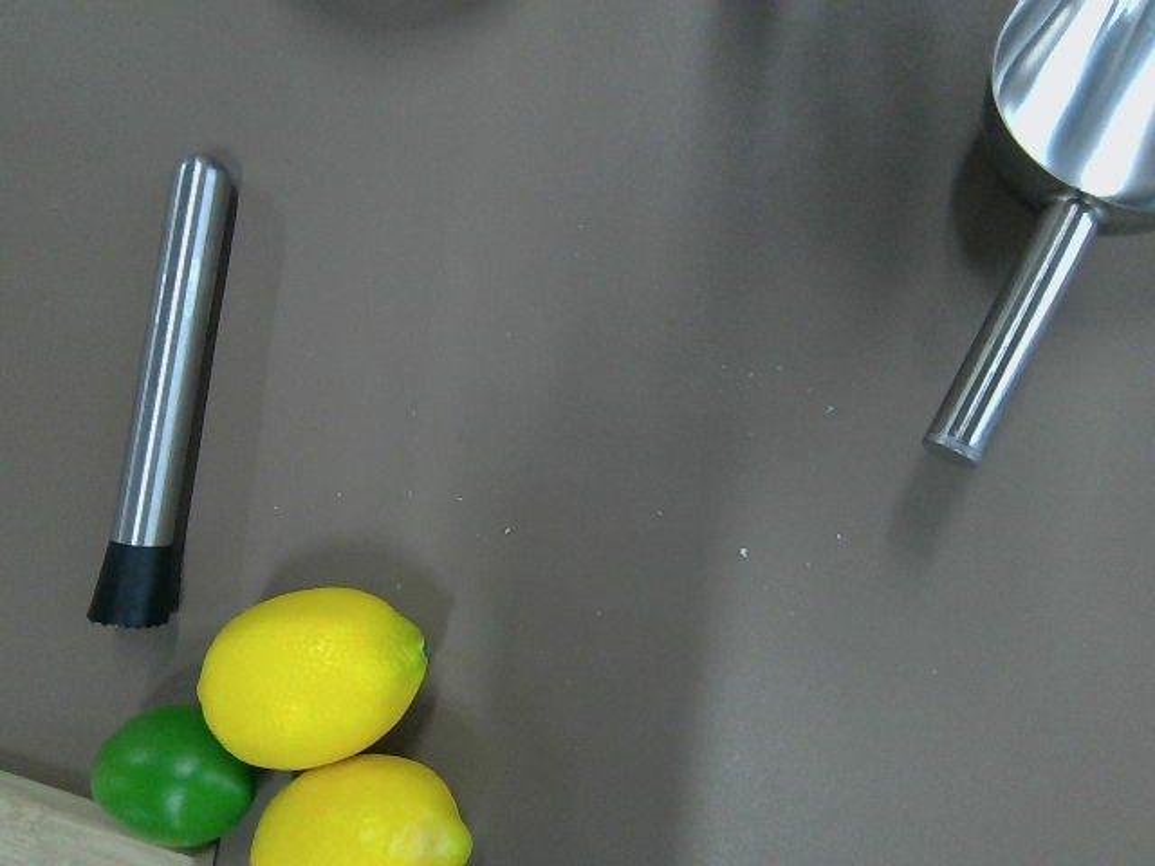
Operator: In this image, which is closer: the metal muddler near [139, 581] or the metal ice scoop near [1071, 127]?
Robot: Should be the metal ice scoop.
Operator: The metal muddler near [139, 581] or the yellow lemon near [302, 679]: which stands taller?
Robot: It's the yellow lemon.
